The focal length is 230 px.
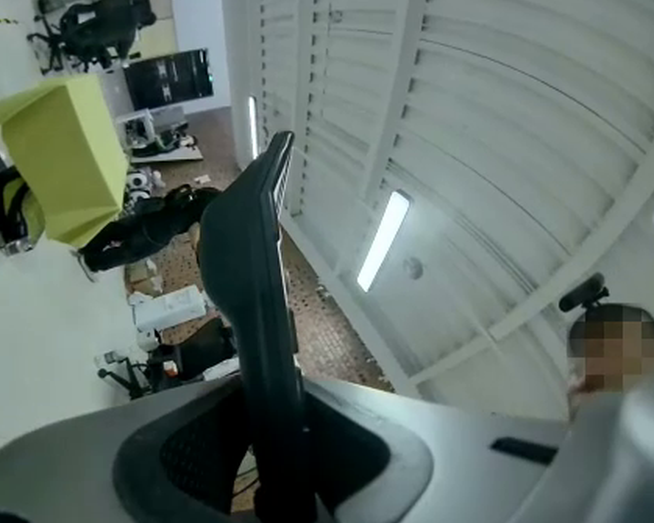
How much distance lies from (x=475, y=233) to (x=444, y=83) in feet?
3.627

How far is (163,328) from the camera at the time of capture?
2239mm

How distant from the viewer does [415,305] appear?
2537 mm

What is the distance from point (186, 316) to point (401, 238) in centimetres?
250.5

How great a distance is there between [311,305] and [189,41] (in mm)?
8395

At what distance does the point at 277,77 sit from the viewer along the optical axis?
3.038 m

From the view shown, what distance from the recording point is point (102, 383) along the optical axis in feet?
3.422

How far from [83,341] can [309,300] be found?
97.68 inches

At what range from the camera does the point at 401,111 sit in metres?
1.823

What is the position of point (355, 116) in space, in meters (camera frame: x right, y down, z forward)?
(0.351, -1.486, 2.277)

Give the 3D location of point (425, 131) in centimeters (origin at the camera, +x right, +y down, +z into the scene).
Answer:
(82.7, -101.1, 178.0)

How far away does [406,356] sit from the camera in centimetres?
279.3

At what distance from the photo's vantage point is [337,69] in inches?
84.46

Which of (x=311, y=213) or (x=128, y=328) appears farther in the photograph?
(x=311, y=213)

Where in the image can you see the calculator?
(256, 295)

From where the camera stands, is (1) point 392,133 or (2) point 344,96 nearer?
(1) point 392,133

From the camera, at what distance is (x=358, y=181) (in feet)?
8.724

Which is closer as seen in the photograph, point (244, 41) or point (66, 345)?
point (66, 345)
